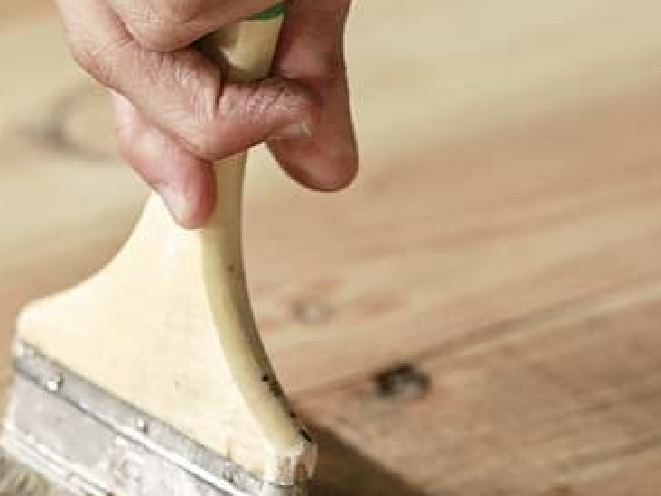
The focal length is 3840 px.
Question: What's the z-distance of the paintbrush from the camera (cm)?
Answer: About 84.3 cm.

